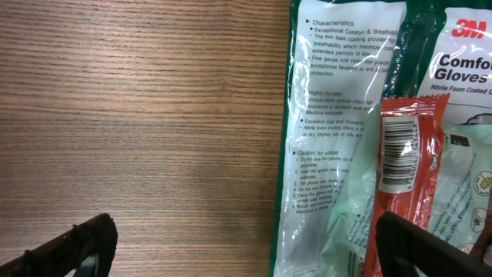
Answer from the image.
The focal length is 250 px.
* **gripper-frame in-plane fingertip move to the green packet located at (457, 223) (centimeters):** 10.8 to the right, 2.2 down
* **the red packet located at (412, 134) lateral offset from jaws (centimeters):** 6.8 to the right
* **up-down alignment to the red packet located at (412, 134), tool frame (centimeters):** 3.0 up
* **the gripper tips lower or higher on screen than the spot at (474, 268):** higher
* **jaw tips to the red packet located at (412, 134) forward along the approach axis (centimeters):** 2.0
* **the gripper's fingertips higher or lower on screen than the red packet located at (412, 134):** lower
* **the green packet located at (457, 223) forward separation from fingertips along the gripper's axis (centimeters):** 2.4
